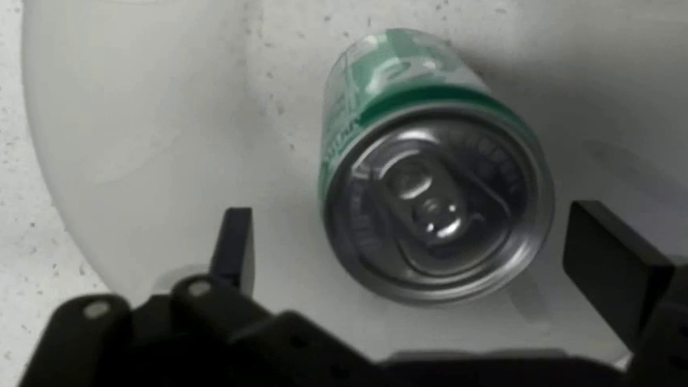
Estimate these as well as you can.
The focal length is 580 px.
From the viewpoint of this photo, the surface at column 342, row 1 is nine inches away.
Straight-line distance, the surface at column 143, row 232 to the surface at column 342, row 1: four inches.
Of the surface at column 130, row 243 and the surface at column 366, row 218, nearest the camera position is the surface at column 366, row 218.
The segment joining the surface at column 158, row 271 and the surface at column 493, row 383 has a length of five inches.
From the camera's viewpoint, the farther of the surface at column 493, row 383 and the surface at column 677, row 196 is the surface at column 677, row 196.
The distance from the camera to the surface at column 143, row 232 is seven inches.
The surface at column 158, row 271 is at a depth of eight inches.
The segment joining the surface at column 366, row 218 and the surface at column 130, row 243 has a length of three inches.
